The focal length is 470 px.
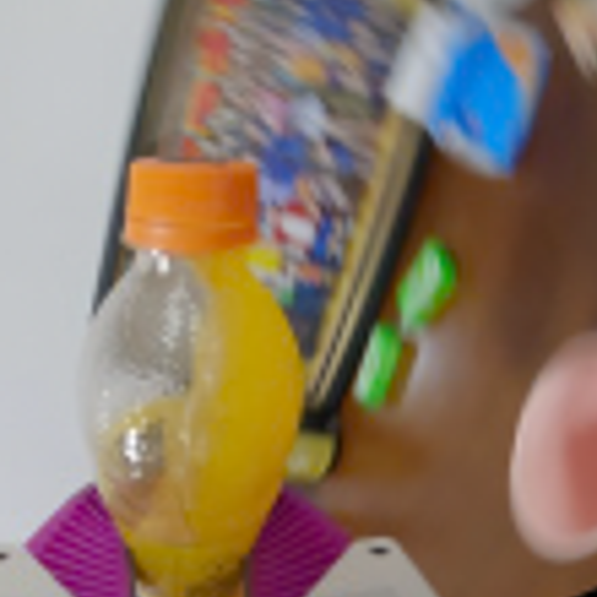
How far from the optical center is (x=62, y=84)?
51.7 centimetres

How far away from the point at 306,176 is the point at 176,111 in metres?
0.173

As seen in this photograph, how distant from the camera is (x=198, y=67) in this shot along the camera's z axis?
0.504 metres

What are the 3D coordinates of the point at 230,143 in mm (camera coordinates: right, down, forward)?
(-74, -182, 534)

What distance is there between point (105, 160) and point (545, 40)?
0.543m

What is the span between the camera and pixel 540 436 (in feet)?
0.710

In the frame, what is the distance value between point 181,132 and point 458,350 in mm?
390

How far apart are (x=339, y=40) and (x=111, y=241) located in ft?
1.205

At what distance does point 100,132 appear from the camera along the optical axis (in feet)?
1.806

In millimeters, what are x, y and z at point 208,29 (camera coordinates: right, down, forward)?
(-90, -317, 489)

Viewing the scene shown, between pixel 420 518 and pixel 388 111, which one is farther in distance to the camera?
pixel 388 111

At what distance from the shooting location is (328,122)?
53.1cm

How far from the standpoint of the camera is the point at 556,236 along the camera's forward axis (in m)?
0.335

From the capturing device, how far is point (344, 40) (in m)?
0.500

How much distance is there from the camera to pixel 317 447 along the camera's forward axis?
59.1 cm

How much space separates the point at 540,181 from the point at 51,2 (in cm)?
60.8

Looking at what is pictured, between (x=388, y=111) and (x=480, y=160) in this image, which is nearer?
(x=480, y=160)

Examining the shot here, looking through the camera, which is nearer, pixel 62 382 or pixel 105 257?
pixel 105 257

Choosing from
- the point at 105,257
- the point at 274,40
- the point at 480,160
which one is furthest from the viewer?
the point at 105,257

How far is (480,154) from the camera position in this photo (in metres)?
0.390

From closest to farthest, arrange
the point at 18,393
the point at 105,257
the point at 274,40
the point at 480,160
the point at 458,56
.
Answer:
1. the point at 458,56
2. the point at 480,160
3. the point at 274,40
4. the point at 105,257
5. the point at 18,393

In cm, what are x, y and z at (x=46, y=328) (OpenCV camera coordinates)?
(-36.5, 4.6, 62.3)

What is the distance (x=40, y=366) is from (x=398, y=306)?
52.4 cm
